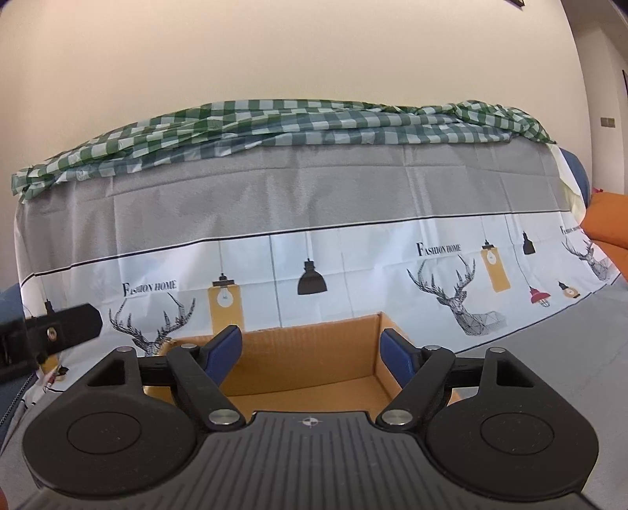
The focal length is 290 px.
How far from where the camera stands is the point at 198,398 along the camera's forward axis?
0.064 metres

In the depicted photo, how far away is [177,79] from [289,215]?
19.46 inches

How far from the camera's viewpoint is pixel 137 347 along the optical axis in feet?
1.573

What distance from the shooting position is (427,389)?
0.067 meters

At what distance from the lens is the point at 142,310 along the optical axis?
19.09 inches

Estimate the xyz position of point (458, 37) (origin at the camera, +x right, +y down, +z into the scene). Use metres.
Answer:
(0.521, -0.798, 0.705)

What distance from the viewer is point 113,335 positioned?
46.7 cm

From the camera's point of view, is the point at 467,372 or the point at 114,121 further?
the point at 114,121

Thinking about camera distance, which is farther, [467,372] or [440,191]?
[440,191]

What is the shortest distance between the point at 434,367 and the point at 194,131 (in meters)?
0.577

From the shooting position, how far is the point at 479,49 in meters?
0.728

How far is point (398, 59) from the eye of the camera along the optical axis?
2.274 ft

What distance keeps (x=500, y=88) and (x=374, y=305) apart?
0.959m

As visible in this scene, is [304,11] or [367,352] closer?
[367,352]

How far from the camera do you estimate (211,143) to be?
51.6 cm

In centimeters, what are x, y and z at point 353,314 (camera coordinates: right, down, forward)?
(8.3, 9.9, 56.0)

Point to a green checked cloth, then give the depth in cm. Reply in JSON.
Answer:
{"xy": [298, 121], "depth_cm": 55.4}

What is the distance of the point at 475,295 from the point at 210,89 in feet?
2.677
